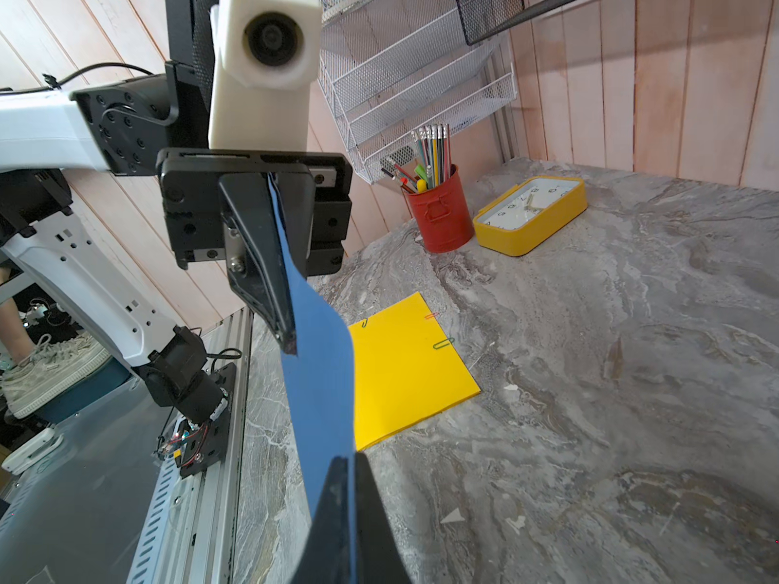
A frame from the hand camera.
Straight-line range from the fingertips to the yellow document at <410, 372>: 0.34 meters.
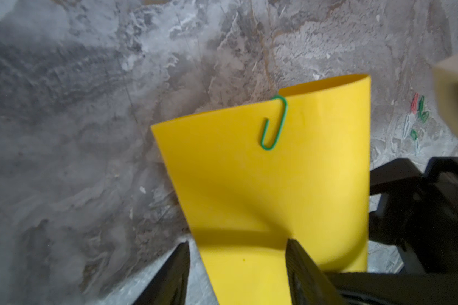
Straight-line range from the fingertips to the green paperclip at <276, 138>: 0.06 meters.
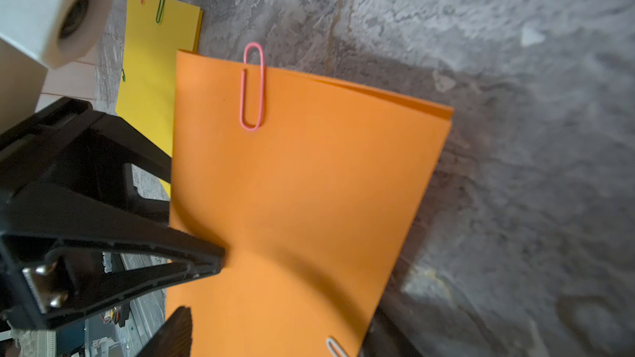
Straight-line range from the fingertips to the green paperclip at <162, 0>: 0.26 meters.
